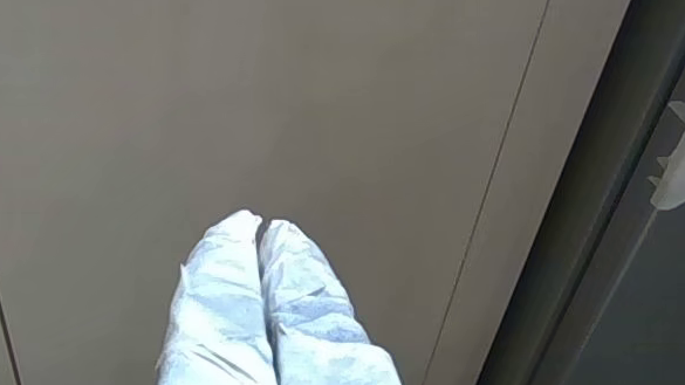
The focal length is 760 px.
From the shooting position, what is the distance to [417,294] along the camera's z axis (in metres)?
0.831

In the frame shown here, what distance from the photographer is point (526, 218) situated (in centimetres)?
80.2

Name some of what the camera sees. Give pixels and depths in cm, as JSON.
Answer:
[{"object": "beige cabinet doors", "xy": [200, 89], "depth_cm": 59.8}]

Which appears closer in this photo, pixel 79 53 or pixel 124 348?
pixel 79 53

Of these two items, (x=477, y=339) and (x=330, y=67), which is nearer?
(x=330, y=67)

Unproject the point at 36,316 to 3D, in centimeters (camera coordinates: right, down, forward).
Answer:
(-30.3, 12.1, 70.9)

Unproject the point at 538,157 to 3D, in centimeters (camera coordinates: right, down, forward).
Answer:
(17.2, -2.9, 75.2)

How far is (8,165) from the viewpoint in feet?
1.957

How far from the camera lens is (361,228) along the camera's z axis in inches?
29.54

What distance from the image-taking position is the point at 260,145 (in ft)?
2.134

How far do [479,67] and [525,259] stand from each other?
252 mm

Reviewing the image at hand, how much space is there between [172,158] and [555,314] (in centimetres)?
43.8

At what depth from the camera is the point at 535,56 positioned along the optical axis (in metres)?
0.680

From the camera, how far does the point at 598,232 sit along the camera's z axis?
0.766 m

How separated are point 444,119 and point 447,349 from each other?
32.5 centimetres

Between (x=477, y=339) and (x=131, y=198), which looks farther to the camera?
(x=477, y=339)

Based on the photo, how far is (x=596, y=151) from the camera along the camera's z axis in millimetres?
749

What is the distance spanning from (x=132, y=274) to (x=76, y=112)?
188mm
